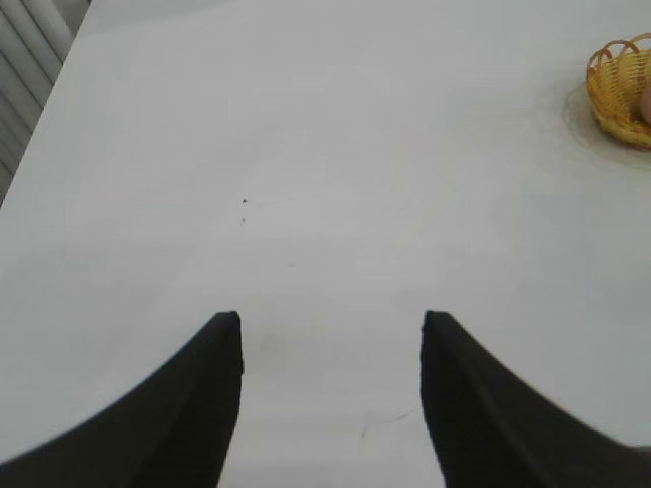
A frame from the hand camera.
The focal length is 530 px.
What's the z-distance of the surface at x=582, y=291 from the camera (millimetres)?
Close to 379mm.

Depth-wise, the surface at x=141, y=245 or the surface at x=260, y=109: which comes first?
I'd say the surface at x=141, y=245.

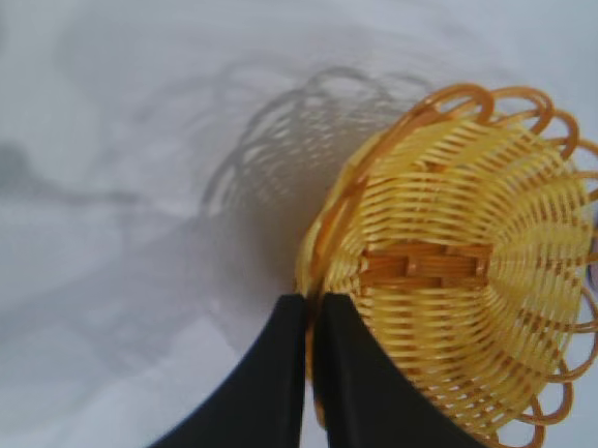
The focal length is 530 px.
What's the z-distance of the surface at x=538, y=276 from the camera (millimetres)?
Close to 181mm.

Depth-wise, the surface at x=375, y=244 or the surface at x=586, y=111: which comes first?
I'd say the surface at x=375, y=244.

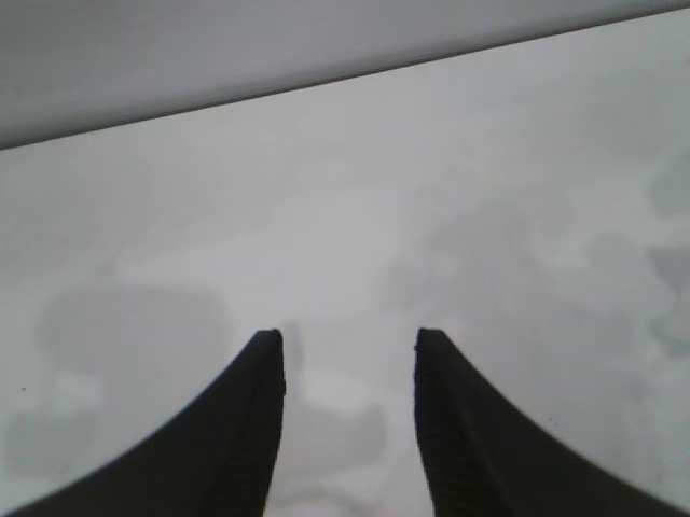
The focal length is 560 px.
What's the z-distance of the surface at x=259, y=247 from the camera (millimetres)?
Close to 294mm.

Depth-wise, the surface at x=504, y=484 or the surface at x=516, y=295: which comes first?
I'd say the surface at x=504, y=484.

